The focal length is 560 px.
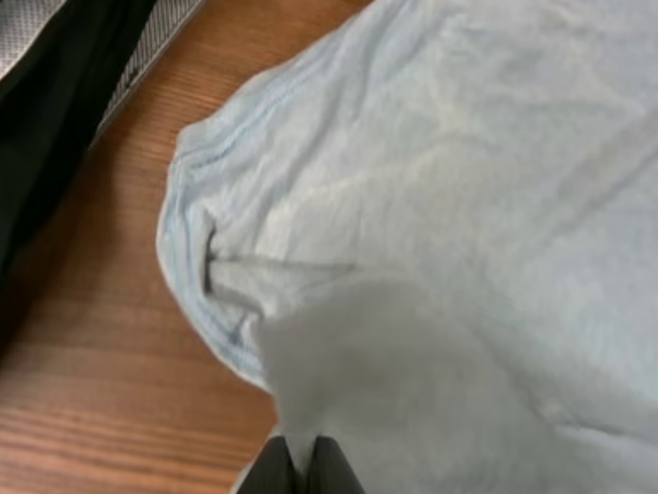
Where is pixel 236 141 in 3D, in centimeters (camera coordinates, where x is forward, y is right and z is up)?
(26.2, -4.4, 5.0)

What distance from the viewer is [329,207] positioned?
0.271 metres

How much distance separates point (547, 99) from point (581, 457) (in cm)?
19.1

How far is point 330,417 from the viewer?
0.872 ft

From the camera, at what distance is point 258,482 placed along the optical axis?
74 mm

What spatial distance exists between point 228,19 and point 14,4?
0.336ft

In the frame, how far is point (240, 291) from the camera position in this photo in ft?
0.853

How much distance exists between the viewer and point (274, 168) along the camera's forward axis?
0.266 metres

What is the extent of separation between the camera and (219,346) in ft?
0.835

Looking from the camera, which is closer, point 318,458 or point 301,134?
point 318,458

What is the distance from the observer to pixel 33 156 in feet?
0.644

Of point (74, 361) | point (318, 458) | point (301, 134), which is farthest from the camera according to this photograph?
point (301, 134)

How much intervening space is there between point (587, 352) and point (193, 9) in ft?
0.871

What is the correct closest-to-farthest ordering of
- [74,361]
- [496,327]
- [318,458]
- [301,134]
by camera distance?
[318,458], [74,361], [301,134], [496,327]

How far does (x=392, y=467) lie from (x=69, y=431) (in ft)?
0.500

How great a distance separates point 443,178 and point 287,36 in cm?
10.3

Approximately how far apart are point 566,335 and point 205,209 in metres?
0.200

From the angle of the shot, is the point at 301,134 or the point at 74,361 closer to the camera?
the point at 74,361

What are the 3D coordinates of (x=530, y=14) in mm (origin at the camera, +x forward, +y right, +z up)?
(299, 106, 122)

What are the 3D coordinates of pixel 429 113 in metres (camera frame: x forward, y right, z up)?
(0.285, 0.051, 0.067)

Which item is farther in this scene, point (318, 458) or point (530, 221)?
point (530, 221)

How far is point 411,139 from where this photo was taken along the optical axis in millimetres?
282

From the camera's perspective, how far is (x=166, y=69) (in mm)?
256
